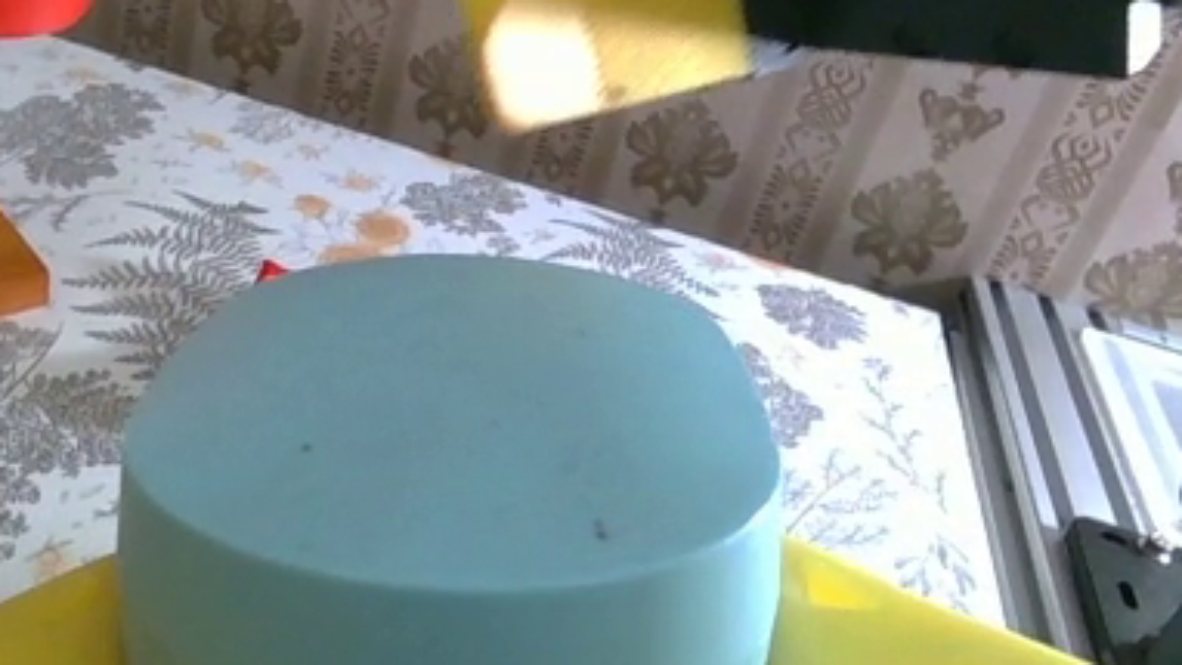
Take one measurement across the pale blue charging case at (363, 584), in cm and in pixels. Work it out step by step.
Physical span ~ 3.5 cm
Opposite edges: (122, 584), (778, 584)
Span in pixels = 778 - 122 = 656 px
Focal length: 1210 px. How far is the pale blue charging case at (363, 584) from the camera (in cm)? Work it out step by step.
Distance from the camera = focal length * physical span / span in pixels = 1210 * 3.5 / 656 = 6.5 cm
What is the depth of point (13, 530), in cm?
41.8
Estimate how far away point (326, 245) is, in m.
0.608
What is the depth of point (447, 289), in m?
0.088
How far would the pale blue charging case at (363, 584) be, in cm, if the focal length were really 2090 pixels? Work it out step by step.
Distance from the camera = focal length * physical span / span in pixels = 2090 * 3.5 / 656 = 11.2 cm
